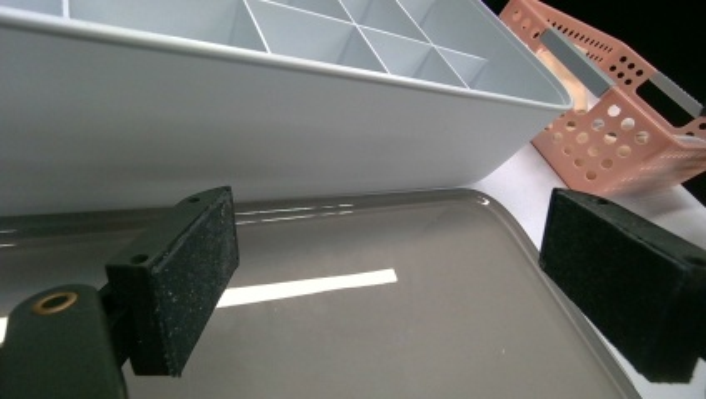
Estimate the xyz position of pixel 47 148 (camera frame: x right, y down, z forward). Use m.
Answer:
(-0.080, -0.013, 0.094)

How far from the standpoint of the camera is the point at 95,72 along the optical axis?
3.18 inches

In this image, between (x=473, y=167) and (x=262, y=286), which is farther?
(x=473, y=167)

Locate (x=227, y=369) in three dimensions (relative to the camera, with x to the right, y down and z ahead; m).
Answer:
(-0.039, 0.054, 0.113)

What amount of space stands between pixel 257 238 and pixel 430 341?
86 millimetres

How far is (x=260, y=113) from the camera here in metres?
0.11

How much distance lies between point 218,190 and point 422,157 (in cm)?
11.3

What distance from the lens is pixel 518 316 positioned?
0.19 m

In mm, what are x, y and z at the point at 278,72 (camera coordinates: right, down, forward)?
(-20, -35, 100)

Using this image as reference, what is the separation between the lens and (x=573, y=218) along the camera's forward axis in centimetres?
8.6

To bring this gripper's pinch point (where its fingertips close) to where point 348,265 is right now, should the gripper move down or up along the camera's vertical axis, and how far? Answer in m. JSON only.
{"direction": "down", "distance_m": 0.023}

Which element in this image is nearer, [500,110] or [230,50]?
[230,50]

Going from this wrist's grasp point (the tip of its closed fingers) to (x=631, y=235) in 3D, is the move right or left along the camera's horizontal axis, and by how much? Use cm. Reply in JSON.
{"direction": "right", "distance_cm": 4.5}

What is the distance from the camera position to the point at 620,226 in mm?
74

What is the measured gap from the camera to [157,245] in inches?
2.64

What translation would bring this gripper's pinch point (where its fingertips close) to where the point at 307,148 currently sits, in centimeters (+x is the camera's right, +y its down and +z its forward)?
(-2.7, -2.5, 2.4)

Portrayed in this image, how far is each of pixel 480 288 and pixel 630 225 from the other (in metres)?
0.12

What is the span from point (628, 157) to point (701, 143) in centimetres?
6.9

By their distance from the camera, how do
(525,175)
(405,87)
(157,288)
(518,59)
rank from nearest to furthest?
(157,288)
(405,87)
(518,59)
(525,175)

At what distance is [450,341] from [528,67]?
187mm

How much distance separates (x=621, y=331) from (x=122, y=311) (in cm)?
9.7

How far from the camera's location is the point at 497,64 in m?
0.26

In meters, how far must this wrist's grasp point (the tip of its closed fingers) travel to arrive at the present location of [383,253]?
0.06

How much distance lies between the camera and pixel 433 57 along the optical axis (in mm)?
228

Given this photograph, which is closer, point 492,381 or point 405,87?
point 405,87

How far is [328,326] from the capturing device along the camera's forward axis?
0.14 m

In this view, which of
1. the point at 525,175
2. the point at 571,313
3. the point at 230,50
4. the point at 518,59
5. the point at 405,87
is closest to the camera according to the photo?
the point at 230,50
